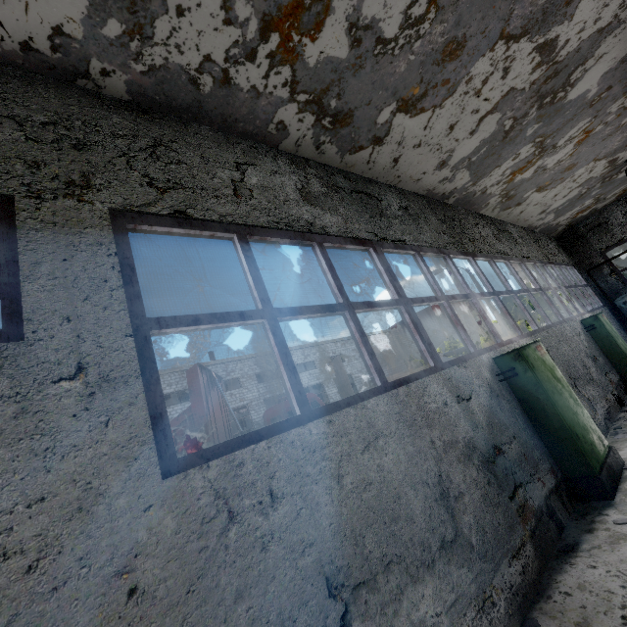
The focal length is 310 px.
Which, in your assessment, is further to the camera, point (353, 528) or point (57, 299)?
point (353, 528)

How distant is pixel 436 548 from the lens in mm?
3129

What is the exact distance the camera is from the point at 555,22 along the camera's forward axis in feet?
16.9

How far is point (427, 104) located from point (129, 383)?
6429 mm

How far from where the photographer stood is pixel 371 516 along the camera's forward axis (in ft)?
9.55

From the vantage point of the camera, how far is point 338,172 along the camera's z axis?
20.2ft

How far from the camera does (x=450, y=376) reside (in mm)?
4770

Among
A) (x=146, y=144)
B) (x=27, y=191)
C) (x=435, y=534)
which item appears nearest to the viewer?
(x=27, y=191)

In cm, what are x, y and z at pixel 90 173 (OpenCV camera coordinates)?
(-218, -137, 307)

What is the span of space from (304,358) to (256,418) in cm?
872

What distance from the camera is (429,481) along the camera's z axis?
3512mm

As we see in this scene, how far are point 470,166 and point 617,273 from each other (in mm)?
13507

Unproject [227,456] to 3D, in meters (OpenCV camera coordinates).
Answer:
(-0.68, 1.13, 2.49)

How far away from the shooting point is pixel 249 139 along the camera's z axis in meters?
4.96

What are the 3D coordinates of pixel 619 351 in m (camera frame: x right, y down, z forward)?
(9.93, 1.22, 10.16)

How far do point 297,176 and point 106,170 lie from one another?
2.85 meters

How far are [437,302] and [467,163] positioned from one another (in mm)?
4264

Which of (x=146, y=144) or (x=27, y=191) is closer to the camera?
(x=27, y=191)

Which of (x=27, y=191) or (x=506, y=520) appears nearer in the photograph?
(x=27, y=191)

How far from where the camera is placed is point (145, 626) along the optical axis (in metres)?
1.80

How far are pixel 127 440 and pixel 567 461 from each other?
6.31m

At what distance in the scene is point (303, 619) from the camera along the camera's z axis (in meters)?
2.23

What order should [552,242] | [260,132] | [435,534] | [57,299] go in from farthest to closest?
[552,242]
[260,132]
[435,534]
[57,299]
